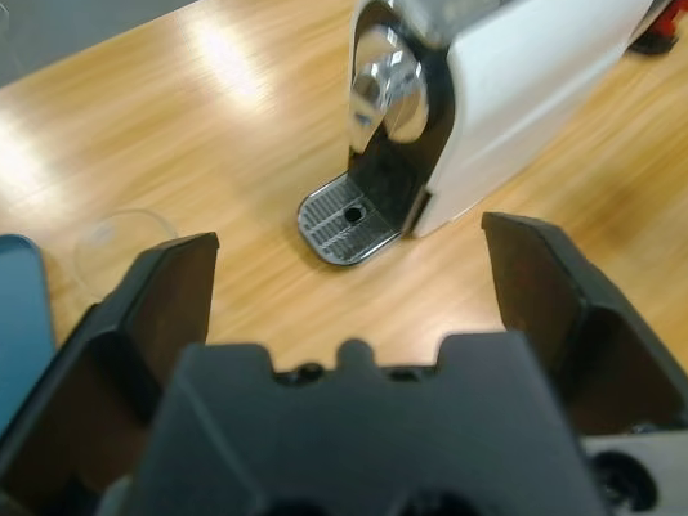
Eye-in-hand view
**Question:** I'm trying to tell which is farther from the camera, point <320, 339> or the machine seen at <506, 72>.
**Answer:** point <320, 339>

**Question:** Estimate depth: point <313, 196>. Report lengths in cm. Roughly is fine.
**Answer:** approximately 37 centimeters

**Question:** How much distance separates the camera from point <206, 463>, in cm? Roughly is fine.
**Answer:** approximately 4 centimeters

